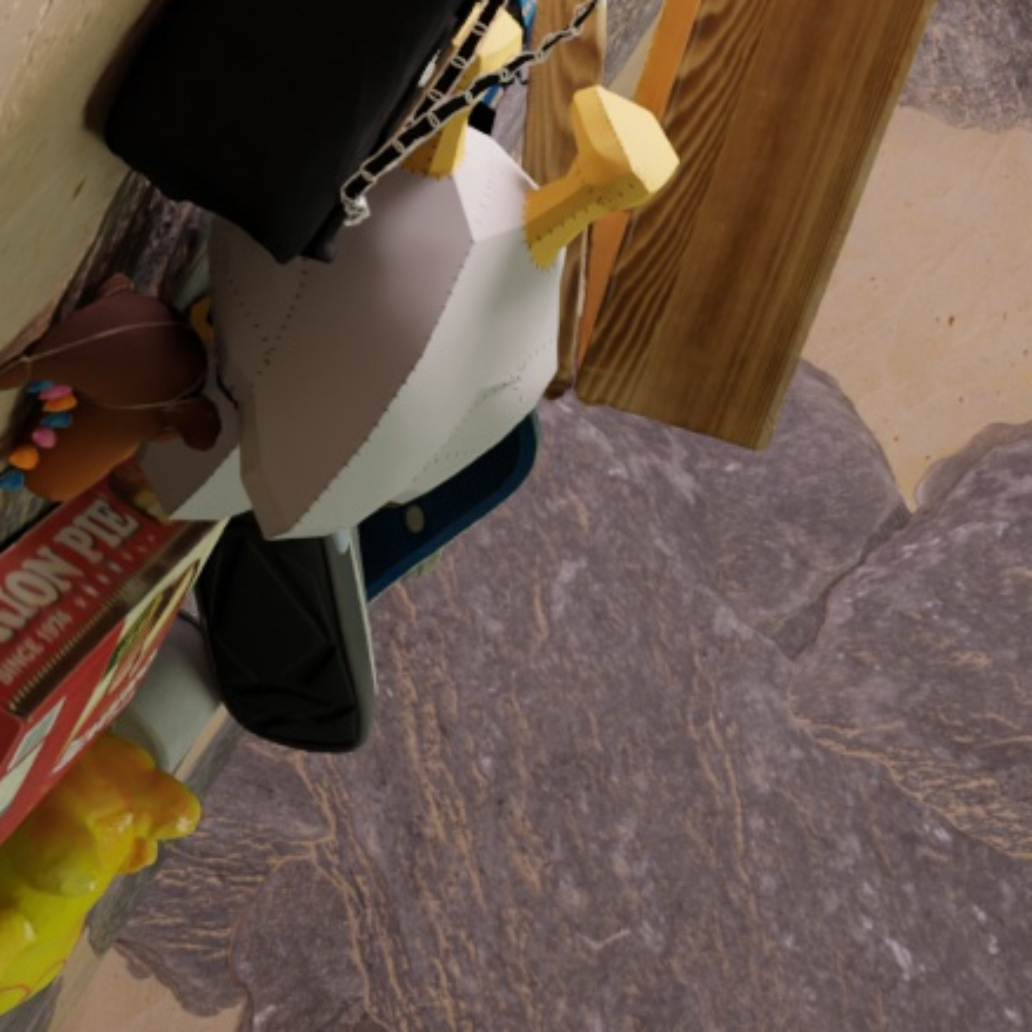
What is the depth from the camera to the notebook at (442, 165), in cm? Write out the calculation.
Edges: (463, 88), (434, 487)
Physical size parallel to the image plane ≈ 19.3 cm
Apparent size = √((463 − 434)² + (487 − 88)²) = 400 px
Focal length ≈ 2160 px
Distance = focal length × physical size ÷ apparent size = 2160 × 19.3 ÷ 400 = 104.2 cm
